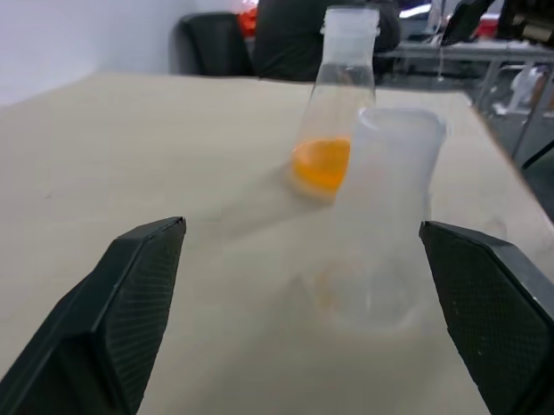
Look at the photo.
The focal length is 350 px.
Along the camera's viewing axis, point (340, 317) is 22.1 cm out.
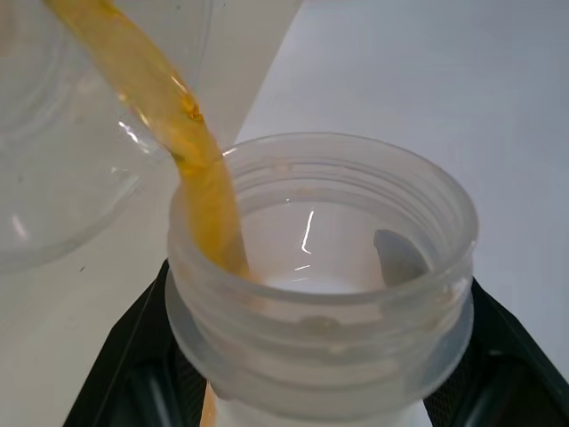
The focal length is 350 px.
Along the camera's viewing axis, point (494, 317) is 7.0 cm out.
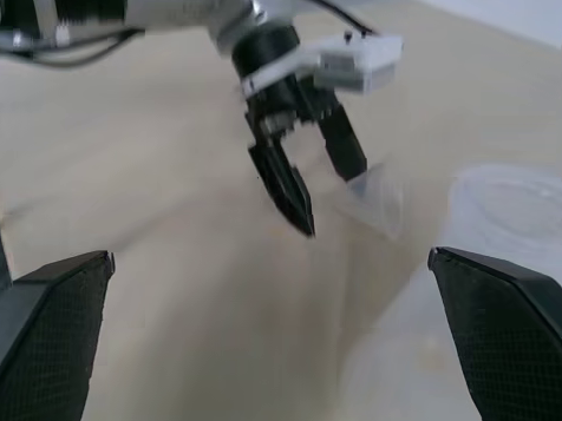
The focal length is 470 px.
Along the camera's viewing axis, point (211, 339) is 25.7 cm out.
